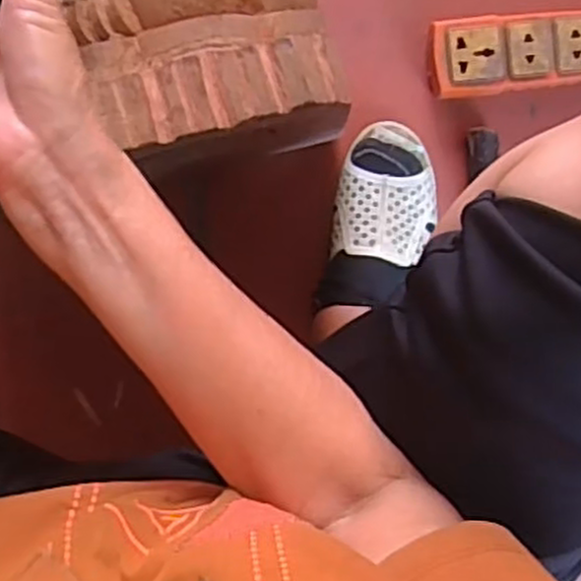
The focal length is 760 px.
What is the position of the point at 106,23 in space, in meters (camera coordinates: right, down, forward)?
(-0.104, -0.151, 0.425)

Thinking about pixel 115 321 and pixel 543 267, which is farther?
pixel 115 321

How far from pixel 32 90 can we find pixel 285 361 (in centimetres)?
16.2

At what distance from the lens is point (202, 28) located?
419 millimetres

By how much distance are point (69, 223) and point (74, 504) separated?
0.15m

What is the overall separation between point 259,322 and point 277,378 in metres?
0.03

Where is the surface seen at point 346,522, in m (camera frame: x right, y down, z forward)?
(0.025, 0.100, 0.339)

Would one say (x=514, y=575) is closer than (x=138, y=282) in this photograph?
Yes

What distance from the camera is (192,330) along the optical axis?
34.3 centimetres

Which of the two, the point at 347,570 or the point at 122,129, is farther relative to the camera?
the point at 122,129

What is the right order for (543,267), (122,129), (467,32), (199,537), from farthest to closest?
1. (467,32)
2. (122,129)
3. (199,537)
4. (543,267)

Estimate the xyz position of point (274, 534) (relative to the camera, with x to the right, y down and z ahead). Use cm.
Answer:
(-0.6, 9.5, 31.1)

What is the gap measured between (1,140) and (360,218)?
1.090 feet

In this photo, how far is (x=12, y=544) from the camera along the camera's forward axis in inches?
14.48

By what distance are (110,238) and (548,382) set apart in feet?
0.63

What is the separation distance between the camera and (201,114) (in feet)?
1.36

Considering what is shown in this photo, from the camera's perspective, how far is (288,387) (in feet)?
1.14

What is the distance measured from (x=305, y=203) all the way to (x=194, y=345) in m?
0.31

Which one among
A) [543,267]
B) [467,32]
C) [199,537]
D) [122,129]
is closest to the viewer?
[543,267]

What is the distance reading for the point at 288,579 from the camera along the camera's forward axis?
27.6 centimetres

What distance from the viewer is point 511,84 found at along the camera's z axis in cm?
60.2

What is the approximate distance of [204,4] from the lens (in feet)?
1.41

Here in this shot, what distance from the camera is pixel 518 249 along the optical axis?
0.899 ft
